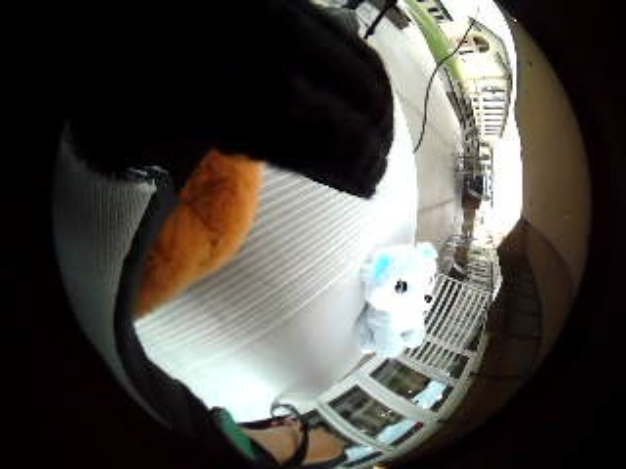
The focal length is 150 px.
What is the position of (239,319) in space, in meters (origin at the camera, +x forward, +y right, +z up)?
(0.065, -0.042, -0.051)

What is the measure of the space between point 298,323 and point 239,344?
41 mm

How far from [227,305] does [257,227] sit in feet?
0.142

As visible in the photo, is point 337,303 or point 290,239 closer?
point 290,239

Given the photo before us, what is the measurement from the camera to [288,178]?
6.9 centimetres

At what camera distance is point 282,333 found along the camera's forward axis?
0.082 m

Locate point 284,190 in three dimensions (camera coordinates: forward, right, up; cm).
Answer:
(6.9, -1.6, 1.7)

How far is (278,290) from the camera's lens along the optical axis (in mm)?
76

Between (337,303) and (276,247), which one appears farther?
(337,303)

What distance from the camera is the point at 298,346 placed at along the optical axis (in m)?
0.093

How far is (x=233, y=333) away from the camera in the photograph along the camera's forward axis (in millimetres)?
64

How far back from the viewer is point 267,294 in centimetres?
7.2

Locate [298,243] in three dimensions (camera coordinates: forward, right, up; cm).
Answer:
(7.8, -1.0, -0.9)

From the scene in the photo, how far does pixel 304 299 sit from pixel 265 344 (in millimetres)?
43

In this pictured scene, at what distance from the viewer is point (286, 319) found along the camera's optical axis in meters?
0.082

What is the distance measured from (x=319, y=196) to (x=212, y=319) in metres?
0.089

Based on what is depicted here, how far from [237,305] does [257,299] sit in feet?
0.036

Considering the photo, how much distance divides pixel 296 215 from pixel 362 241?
0.191 feet

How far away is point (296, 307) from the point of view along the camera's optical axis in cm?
8.4

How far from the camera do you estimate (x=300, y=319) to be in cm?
8.8
